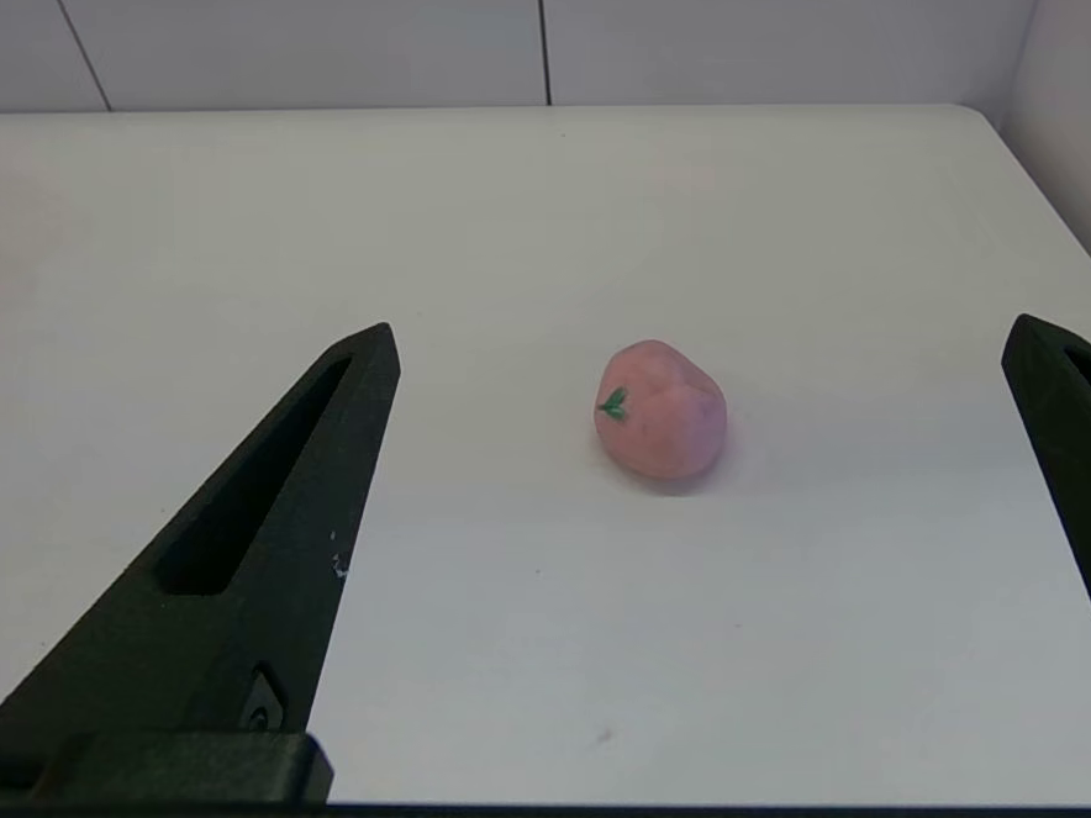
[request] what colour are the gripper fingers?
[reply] very dark, almost black
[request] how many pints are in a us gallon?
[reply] there are 8 pints in a us gallon.
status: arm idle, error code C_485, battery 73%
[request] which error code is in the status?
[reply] the error code is C_485.
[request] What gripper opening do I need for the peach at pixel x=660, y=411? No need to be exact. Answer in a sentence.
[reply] To fit around the peach at pixel x=660, y=411, the fingers should spread 0.06 m.
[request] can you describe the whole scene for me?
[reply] a plain white tabletop holds a single round pink object with a little green leaf mark on it. dark gripper fingers reach in from the left and right sides, and there are pale grey panels behind the table.
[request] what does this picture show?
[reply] a pinkish, rounded toy-like object with a small green leaf mark sits on a white surface between two dark gripper fingers.
